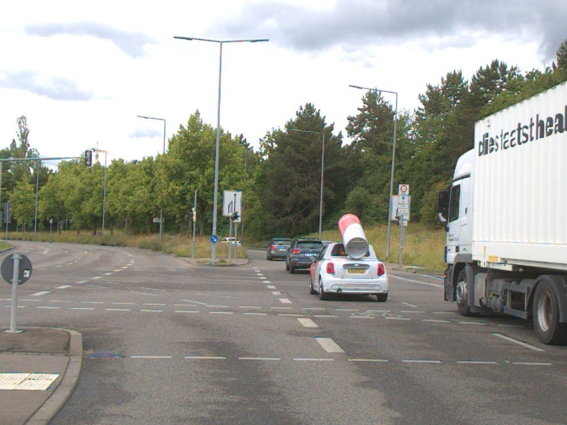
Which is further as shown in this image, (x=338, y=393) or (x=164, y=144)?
(x=164, y=144)

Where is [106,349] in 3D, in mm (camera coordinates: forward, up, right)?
(10658, -1727, -2345)

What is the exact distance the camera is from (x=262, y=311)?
16.5 m

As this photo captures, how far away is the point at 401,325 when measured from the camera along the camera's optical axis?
46.7ft

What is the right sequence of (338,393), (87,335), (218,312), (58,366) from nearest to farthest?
(338,393)
(58,366)
(87,335)
(218,312)

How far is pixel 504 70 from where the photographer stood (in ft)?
233

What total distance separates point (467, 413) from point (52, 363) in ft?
15.1

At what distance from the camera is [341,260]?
19912mm

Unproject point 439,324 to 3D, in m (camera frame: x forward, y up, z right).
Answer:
(14.69, -1.91, 2.80)

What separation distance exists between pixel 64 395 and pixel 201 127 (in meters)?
57.0

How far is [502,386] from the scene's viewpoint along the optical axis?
8.54m

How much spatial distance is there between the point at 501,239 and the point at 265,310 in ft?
16.5

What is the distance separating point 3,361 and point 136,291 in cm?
1286

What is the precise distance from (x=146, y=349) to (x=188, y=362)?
113 cm

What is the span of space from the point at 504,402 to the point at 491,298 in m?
7.77

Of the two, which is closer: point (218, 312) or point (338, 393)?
point (338, 393)

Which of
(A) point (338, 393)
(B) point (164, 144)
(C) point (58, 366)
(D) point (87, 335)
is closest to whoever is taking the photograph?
(A) point (338, 393)

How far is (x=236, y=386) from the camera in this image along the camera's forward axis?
27.2 ft

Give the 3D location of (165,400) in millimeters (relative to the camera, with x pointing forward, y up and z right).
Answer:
(7468, -1658, -1093)

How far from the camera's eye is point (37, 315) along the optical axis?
1472cm

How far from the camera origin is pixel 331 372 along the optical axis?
9076 millimetres

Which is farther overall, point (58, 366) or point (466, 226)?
point (466, 226)

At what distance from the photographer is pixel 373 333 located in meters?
13.0
